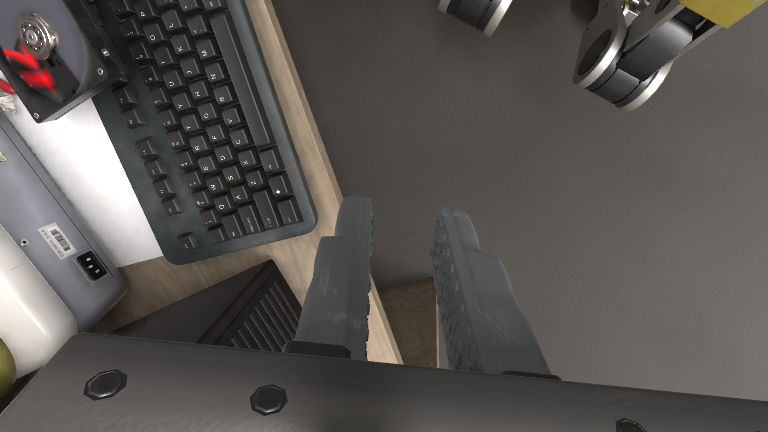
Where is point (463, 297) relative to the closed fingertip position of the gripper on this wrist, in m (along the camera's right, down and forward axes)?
(0.013, 0.016, -0.048)

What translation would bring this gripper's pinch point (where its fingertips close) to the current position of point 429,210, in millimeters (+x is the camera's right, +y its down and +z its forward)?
(119, -19, 1035)

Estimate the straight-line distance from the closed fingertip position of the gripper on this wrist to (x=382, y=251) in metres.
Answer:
1.093

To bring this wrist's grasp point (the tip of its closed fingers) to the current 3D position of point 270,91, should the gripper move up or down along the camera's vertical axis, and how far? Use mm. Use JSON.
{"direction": "up", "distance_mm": 112}

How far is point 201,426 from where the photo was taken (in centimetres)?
5.2

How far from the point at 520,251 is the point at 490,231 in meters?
0.103

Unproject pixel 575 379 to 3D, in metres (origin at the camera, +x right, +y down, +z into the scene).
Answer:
(0.582, 0.497, 1.304)

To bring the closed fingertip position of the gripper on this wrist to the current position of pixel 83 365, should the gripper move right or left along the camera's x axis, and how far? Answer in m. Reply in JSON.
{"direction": "left", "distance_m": 0.046}

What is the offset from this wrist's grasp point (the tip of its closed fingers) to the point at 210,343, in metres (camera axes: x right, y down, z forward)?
(-0.130, 0.087, 0.154)

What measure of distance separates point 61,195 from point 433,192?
0.870 m

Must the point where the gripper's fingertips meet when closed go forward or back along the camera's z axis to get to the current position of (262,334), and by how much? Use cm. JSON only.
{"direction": "forward", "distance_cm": 20.9}

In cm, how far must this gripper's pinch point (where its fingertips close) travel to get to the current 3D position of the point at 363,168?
102.8

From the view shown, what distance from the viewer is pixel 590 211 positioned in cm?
113.9

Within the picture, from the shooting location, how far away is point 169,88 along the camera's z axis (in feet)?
1.212

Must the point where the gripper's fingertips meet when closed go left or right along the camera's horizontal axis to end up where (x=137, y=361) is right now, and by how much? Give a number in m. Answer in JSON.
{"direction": "left", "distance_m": 0.040}

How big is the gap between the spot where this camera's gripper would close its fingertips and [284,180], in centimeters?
25.7

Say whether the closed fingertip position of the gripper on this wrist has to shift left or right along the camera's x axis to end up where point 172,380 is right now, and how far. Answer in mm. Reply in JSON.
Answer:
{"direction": "left", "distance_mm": 34}

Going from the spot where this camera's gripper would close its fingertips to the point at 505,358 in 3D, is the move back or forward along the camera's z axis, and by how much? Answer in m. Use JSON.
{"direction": "back", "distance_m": 0.066}

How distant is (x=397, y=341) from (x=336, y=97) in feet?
2.070

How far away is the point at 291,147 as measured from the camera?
1.269ft
